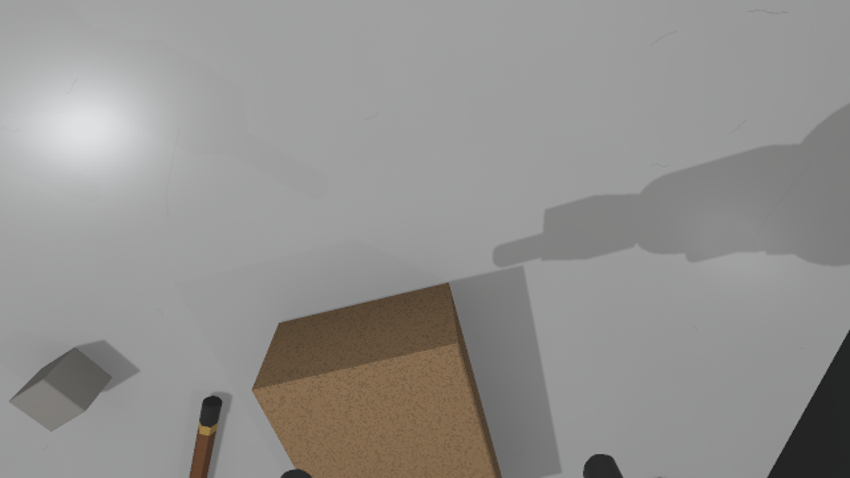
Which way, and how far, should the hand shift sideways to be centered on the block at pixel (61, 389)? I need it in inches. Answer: The left/right displacement of the block at pixel (61, 389) relative to the tool tip is 6.3 in left.
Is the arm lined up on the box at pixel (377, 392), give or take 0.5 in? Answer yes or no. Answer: No.
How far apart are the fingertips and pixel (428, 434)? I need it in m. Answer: Measured at the fingertips, my distance to pixel (428, 434) is 0.064 m.
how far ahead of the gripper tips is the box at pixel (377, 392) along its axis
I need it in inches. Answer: Along the tool axis, the box at pixel (377, 392) sits beyond the tool tip by 2.0 in.
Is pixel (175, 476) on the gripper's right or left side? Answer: To reach pixel (175, 476), the hand has to go left.
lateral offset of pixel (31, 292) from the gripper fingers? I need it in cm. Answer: Relative to the jaws, the side-to-side position of pixel (31, 292) is 17.4 cm left.
